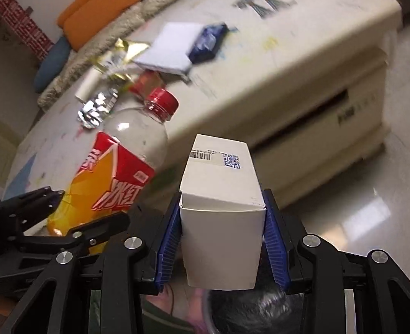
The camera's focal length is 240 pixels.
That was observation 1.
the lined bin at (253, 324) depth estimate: 39cm
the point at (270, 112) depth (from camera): 36cm
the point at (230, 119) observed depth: 31cm
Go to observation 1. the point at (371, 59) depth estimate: 32cm
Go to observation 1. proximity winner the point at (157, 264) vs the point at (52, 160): the point at (157, 264)
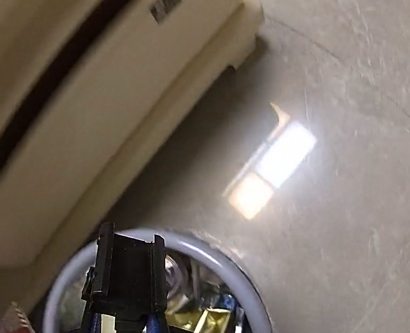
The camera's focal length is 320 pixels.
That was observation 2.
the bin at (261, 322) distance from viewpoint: 24cm
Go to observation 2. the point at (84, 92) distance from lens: 34cm
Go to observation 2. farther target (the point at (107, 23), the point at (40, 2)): the point at (107, 23)
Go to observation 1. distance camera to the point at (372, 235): 47cm
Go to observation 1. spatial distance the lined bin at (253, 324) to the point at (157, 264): 44cm
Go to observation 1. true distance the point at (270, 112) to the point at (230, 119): 9cm
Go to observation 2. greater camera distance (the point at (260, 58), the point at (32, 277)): the point at (260, 58)
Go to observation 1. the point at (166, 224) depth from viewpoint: 9cm
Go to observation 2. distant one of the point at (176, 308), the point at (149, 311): the point at (176, 308)
